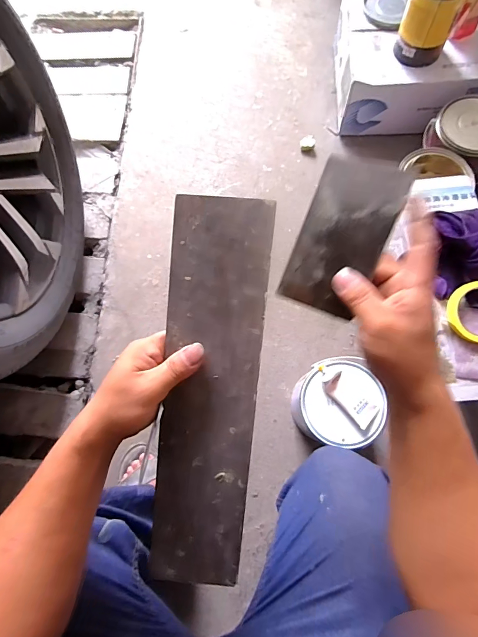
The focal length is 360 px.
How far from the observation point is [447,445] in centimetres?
28.1

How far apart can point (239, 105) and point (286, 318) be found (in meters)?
0.666

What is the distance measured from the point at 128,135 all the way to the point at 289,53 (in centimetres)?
55.4

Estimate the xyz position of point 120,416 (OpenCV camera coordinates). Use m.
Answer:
(-0.100, 0.082, 0.302)

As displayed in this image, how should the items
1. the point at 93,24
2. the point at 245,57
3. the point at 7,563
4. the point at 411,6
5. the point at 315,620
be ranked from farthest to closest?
the point at 93,24 > the point at 245,57 > the point at 411,6 > the point at 315,620 > the point at 7,563

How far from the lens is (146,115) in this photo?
1.060 meters

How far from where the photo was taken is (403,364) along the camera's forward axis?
28.1cm

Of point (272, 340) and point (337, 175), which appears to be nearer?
point (337, 175)

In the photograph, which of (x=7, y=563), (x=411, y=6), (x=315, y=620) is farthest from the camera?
(x=411, y=6)

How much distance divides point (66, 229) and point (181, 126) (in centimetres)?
45.0

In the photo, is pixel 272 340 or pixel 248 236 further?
pixel 272 340

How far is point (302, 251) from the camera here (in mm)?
314

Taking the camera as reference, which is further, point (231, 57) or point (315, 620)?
point (231, 57)

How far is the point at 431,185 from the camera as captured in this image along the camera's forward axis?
0.649 metres

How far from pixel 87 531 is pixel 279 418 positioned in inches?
21.00

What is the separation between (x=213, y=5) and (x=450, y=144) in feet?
3.082

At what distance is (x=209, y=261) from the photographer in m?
0.319

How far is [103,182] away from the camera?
3.346ft

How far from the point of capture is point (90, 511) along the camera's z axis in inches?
12.76

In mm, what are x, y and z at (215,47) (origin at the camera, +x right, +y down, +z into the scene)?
(-73, -856, 1134)

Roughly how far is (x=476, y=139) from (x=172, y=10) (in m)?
1.056

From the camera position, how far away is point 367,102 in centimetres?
88.3

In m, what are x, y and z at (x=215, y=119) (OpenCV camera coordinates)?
(-0.069, -0.579, 1.043)
